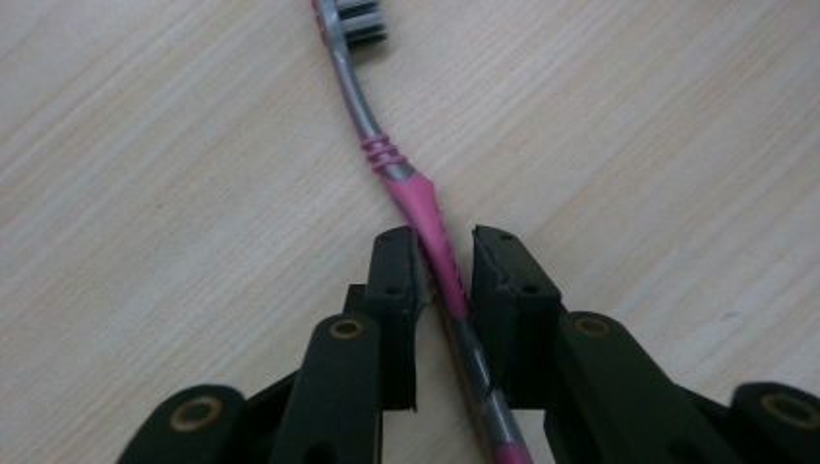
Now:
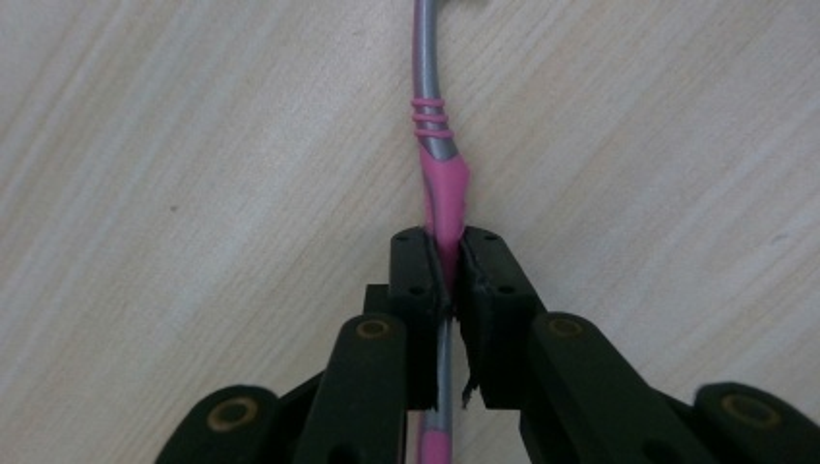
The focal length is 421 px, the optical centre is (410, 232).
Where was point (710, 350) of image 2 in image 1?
hidden
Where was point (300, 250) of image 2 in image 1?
[270, 262]
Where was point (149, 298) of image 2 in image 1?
[109, 290]
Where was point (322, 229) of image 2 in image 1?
[295, 245]
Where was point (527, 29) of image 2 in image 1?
[504, 99]
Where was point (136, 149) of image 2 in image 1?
[141, 148]
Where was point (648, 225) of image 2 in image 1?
[606, 285]
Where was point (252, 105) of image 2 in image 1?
[256, 126]
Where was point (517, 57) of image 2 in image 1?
[494, 119]
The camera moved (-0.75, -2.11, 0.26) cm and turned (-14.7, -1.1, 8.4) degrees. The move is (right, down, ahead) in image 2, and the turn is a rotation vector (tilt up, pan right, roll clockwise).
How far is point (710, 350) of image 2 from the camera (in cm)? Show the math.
Match in image 1: hidden, so can't triangulate
Depth ~ 11.5 cm
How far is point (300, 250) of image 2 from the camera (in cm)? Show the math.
Match in image 1: (270, 262)
Lens distortion: small
Without the rotation = (270, 262) rotated by (14.7, 1.1, -8.4) degrees = (276, 173)
Parallax in y = 173 - 250 = -77 px
Pixels from centre = 173 - 232 = -59 px
Depth = (focal length * move down - pixels from centre * move ahead) / parallax = (421 * (-2.11) - (-59) * 0.26) / (-77) = (-888.31 - (-15.34)) / (-77) = -872.97 / (-77) = 11.3 cm
